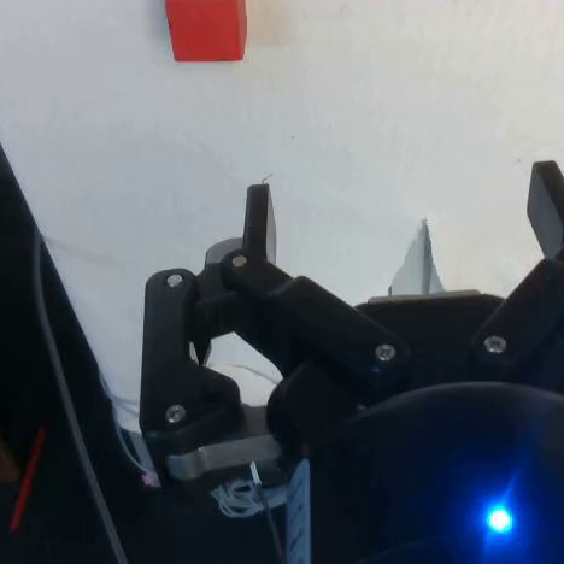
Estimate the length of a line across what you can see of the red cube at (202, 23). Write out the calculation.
Real size: about 5.3 cm
Opposite edges: (169, 23), (246, 23)
Size in pixels = 246 - 169 = 77 px
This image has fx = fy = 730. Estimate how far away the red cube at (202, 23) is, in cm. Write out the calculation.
Distance from the camera = focal length * real size / size in pixels = 730 * 5.3 / 77 = 50.2 cm
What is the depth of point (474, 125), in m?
0.62
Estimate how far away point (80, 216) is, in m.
0.71
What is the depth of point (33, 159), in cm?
66.0
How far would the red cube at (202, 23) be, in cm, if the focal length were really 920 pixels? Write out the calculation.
Distance from the camera = focal length * real size / size in pixels = 920 * 5.3 / 77 = 63.3 cm
